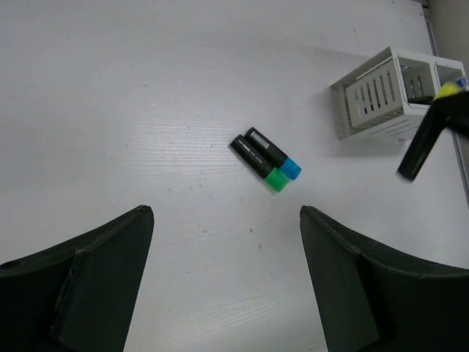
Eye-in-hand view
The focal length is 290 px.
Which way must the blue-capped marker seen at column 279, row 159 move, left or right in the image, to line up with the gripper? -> Left
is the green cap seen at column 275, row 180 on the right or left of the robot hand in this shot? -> Right
